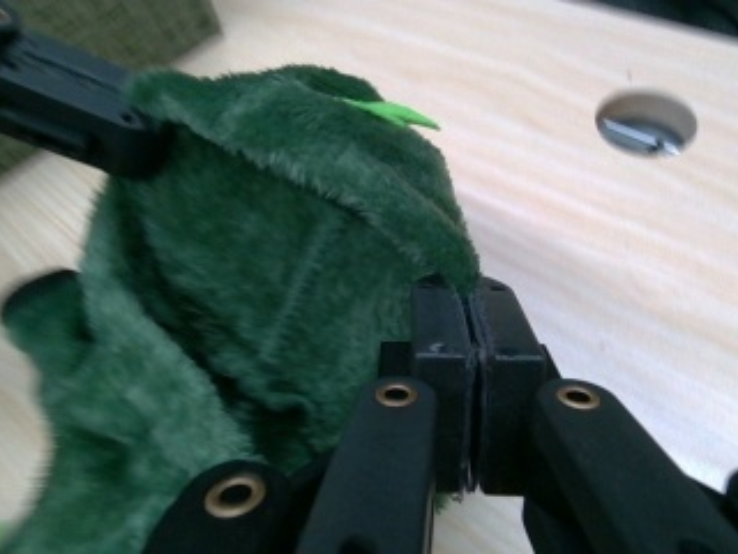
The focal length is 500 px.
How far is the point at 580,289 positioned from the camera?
0.688 ft

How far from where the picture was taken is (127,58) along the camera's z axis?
0.337 metres

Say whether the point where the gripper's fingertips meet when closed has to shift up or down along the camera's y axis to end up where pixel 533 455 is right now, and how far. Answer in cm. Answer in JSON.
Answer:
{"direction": "down", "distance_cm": 1.9}

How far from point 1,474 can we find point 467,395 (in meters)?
0.231

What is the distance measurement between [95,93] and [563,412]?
14.3cm

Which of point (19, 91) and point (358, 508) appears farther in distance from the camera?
point (19, 91)

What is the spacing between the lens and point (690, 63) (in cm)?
26.9

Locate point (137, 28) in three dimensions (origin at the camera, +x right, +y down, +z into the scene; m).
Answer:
(-0.147, -0.159, 0.331)

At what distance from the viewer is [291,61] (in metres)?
0.342

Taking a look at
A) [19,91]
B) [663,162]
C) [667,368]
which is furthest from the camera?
[663,162]

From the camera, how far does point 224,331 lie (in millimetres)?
158

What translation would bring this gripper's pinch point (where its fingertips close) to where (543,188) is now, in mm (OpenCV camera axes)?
(69, -51, 131)

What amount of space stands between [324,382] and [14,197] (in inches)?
11.24

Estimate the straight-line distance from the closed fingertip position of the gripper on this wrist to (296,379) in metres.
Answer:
0.052

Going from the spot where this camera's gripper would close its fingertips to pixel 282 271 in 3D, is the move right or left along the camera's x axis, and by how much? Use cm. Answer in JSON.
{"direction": "left", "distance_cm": 4.2}

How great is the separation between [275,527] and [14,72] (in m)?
0.139

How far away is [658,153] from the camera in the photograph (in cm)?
24.1

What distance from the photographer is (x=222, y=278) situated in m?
0.157

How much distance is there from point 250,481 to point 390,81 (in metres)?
0.292

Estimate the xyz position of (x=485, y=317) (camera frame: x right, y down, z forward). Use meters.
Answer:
(0.021, 0.007, 0.088)

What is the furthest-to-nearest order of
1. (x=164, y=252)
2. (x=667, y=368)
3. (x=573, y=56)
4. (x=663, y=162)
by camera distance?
(x=573, y=56) → (x=663, y=162) → (x=667, y=368) → (x=164, y=252)

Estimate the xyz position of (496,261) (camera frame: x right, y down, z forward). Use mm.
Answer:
(59, -7, 226)

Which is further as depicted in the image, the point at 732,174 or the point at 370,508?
the point at 732,174

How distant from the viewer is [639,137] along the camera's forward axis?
0.252 meters

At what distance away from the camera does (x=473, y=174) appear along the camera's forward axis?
25.7 cm

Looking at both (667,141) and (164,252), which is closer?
(164,252)

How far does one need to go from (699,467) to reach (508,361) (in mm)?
141
